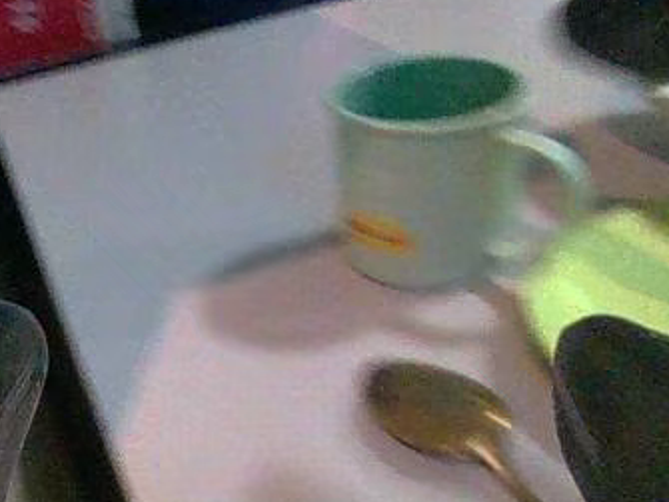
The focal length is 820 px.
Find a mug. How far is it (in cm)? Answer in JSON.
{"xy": [434, 143], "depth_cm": 31.3}
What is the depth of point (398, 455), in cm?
27.8
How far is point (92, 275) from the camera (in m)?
0.407
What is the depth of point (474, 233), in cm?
34.2
